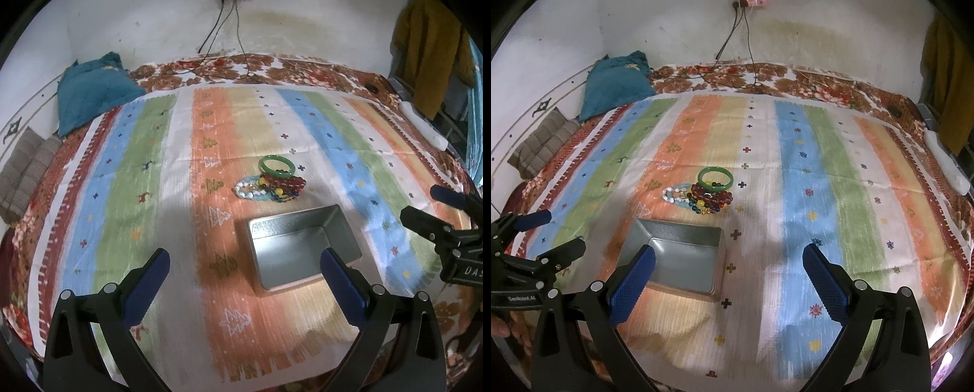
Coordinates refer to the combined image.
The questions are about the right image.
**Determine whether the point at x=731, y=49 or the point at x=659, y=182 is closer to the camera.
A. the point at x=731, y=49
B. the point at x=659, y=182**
B

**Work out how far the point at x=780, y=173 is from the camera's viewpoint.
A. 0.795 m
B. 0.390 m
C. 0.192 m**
B

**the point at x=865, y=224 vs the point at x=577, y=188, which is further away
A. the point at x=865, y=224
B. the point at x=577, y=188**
B

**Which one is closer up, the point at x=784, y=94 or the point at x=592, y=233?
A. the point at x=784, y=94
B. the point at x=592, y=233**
B

